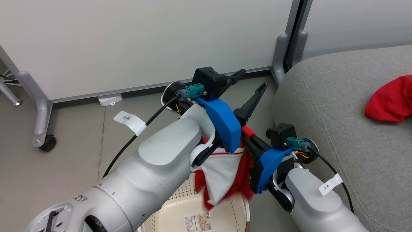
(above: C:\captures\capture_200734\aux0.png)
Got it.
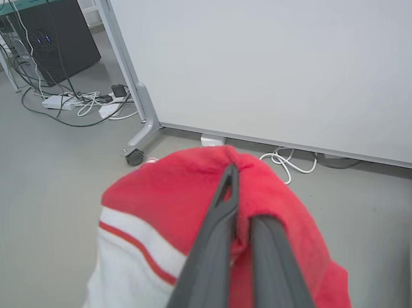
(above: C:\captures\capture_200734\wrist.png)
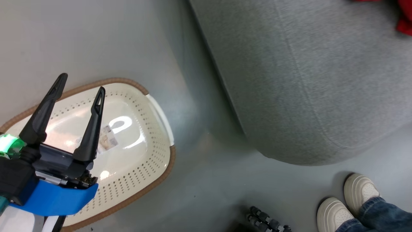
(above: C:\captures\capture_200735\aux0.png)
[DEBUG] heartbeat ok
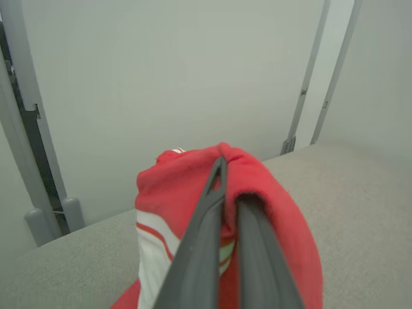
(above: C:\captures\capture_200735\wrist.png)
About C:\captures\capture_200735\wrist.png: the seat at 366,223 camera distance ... 370 mm
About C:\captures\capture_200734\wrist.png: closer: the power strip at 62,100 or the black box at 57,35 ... The power strip
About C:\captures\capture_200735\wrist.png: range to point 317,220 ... 373 mm
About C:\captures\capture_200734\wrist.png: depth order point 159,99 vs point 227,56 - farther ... Point 159,99
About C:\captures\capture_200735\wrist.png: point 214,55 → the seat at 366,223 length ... 594 mm
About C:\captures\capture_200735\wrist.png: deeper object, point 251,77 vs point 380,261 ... Point 251,77
